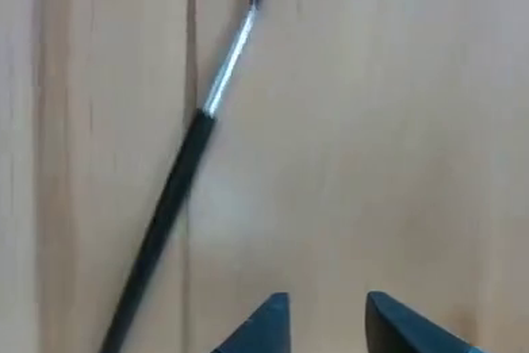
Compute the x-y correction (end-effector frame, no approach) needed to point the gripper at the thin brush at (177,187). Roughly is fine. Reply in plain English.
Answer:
Slide 0.04 metres to the left and 0.03 metres up.
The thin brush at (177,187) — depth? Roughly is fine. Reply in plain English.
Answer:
Roughly 0.13 metres from the viewpoint.
